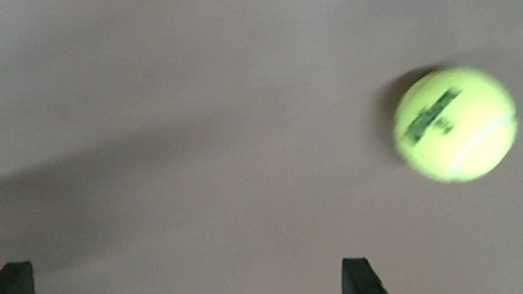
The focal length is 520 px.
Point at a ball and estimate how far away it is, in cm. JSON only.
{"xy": [454, 130], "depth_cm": 30.7}
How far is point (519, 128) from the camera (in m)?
0.366
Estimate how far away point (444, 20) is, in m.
0.340
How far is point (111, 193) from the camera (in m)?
0.371
